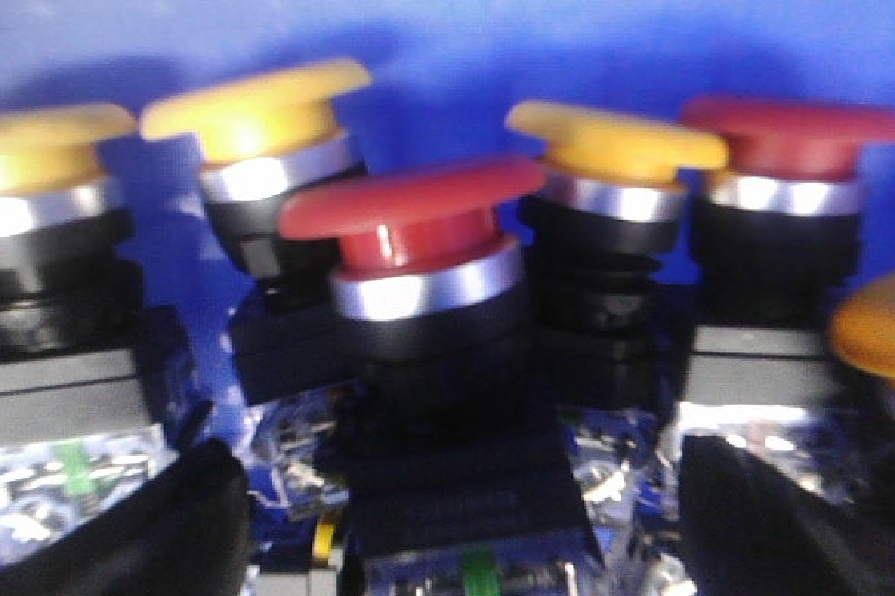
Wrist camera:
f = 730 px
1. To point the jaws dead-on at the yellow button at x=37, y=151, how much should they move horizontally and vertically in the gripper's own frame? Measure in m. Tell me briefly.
You'd move 0.059 m to the left and 0.058 m up.
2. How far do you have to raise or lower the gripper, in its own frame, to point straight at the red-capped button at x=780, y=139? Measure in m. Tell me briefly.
Move 0.059 m up.
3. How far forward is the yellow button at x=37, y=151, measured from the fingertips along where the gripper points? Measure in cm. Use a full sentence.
The forward distance from the fingertips along the approach axis to the yellow button at x=37, y=151 is 1.0 cm.
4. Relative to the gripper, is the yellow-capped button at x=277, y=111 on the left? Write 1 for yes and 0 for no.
1
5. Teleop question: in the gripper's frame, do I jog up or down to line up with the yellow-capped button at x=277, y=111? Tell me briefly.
Shift up.
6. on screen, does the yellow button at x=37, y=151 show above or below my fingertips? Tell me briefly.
The yellow button at x=37, y=151 appears above the fingertips in the image.
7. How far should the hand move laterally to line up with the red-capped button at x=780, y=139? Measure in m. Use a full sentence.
The left-right offset of the red-capped button at x=780, y=139 with respect to the end effector is 0.049 m to the right.
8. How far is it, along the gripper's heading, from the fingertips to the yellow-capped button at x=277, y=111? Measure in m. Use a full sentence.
To be level with the yellow-capped button at x=277, y=111, the gripper must still advance 0.010 m.
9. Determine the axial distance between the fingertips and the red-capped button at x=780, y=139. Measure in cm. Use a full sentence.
Along the tool axis, the red-capped button at x=780, y=139 sits beyond the tool tip by 1.6 cm.
